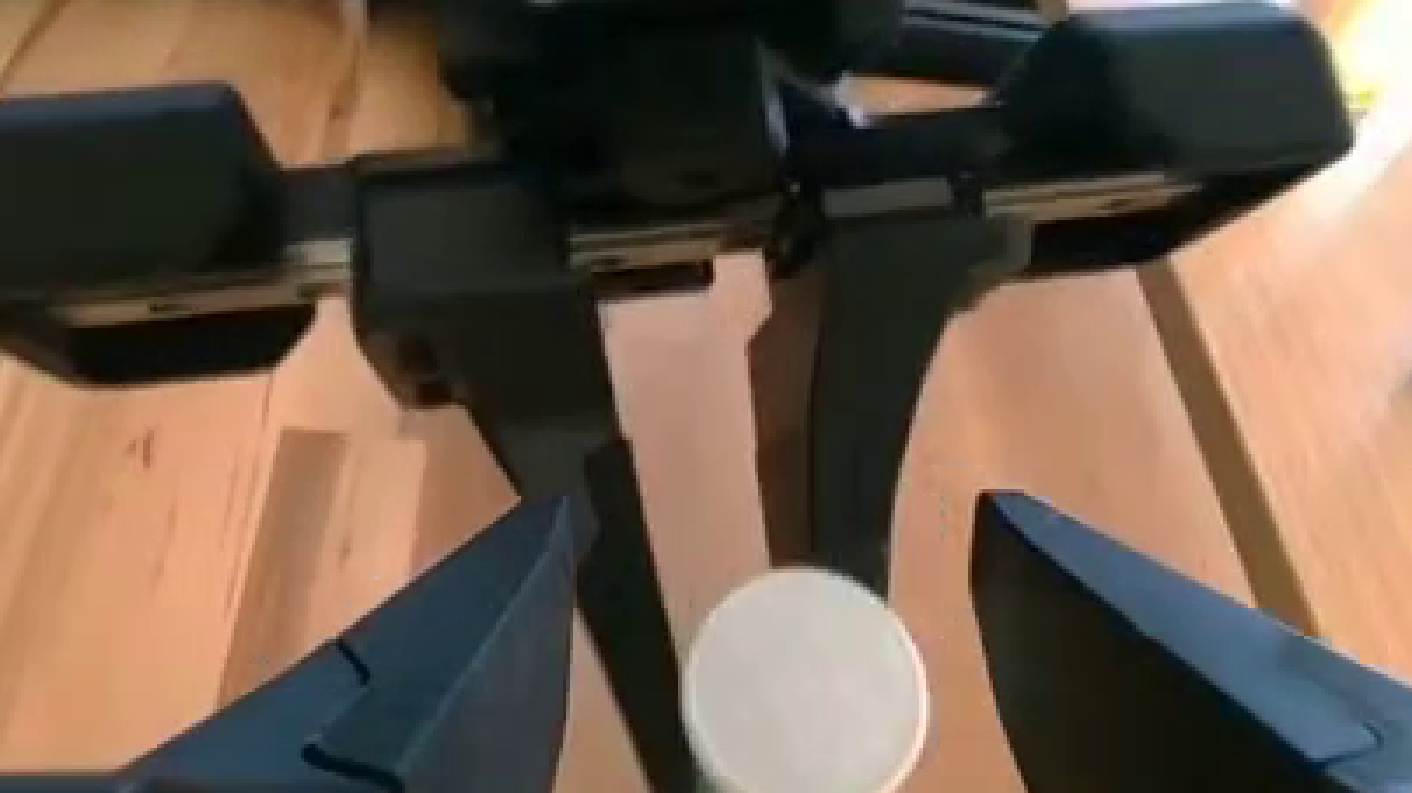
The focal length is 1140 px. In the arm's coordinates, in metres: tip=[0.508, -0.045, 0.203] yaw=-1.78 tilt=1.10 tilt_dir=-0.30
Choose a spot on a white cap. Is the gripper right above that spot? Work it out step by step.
White cap: pixel (805, 672)
Going straight down, the gripper lands at: (752, 628)
Error right in the image: about 0.006 m
Error up in the image: about -0.005 m
Image right, in the arm's axes = (cos(yaw), sin(yaw)) = (cos(-1.78), sin(-1.78)) = (-0.208, -0.978)
Image up, in the arm's axes = (-sin(yaw), cos(yaw)) = (0.978, -0.208)
Move = error right * image right + error up * image up = 0.006 * (-0.208, -0.978) + (-0.005) * (0.978, -0.208) = (-0.006, -0.005) m
Target = tip + move = (0.508, -0.045) + (-0.006, -0.005) = (0.502, -0.050) m
Distance to move = sqrt((-0.006)^2 + (-0.005)^2) = 0.008 m
Lined up (within 0.02 m)? 0.008 < 0.02, so yes
